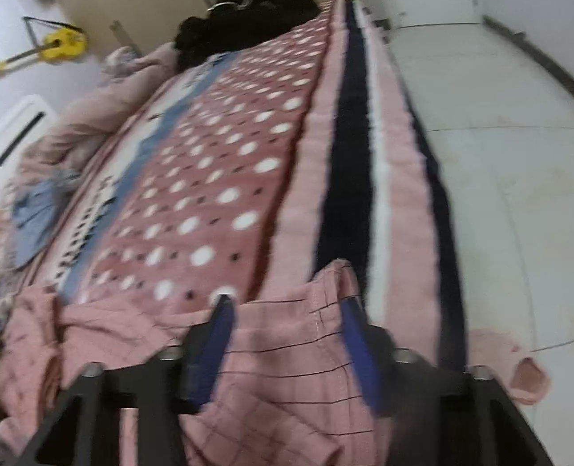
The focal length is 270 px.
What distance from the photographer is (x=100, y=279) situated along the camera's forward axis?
0.25 meters

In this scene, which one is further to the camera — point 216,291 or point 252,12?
point 252,12

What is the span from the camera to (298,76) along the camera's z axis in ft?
1.12

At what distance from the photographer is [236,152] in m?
0.27

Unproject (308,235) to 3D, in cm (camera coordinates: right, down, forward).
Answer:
(1.3, 0.1, 17.0)

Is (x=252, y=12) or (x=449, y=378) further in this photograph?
(x=252, y=12)

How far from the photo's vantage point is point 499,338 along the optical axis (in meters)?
0.41

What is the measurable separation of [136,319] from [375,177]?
19.9 cm

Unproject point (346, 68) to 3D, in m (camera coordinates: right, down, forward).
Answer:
(0.080, -0.219, 0.312)

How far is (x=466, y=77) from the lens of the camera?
3.301ft

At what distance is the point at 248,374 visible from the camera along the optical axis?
0.12 meters

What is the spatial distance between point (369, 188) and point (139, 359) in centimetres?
19.3

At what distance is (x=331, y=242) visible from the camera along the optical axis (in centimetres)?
16.2

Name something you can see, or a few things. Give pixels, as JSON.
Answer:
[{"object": "pink slipper", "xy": [527, 379]}]

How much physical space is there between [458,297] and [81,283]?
392mm

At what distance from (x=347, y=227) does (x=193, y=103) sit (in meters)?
0.46

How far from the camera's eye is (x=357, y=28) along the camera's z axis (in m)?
0.42

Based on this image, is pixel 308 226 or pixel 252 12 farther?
pixel 252 12
